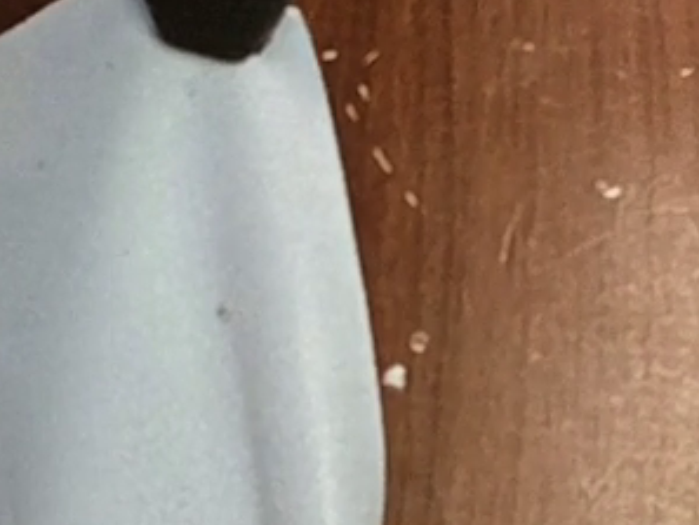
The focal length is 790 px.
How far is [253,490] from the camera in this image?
0.101 metres

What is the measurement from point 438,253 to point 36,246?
0.198ft

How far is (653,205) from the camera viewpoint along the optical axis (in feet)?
0.387

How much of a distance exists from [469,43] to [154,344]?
0.227 ft

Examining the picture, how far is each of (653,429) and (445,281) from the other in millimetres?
38

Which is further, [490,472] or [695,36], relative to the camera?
[695,36]

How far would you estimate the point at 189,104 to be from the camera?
0.117 meters

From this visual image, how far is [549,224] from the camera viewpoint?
0.117 m

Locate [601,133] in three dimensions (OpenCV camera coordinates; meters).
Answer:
(0.040, -0.021, 0.122)

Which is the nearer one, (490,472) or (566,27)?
(490,472)

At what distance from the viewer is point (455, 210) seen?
0.118 m

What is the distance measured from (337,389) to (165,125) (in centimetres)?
4.7

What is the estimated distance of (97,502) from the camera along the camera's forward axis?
10.2cm

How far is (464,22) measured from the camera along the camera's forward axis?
127 millimetres

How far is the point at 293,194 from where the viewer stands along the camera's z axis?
113 mm

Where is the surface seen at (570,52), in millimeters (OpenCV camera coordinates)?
(37, -35, 126)

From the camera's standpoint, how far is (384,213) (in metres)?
0.117

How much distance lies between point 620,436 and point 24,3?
12.3 cm

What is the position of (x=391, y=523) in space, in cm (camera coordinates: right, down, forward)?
(0.6, 3.6, 10.5)
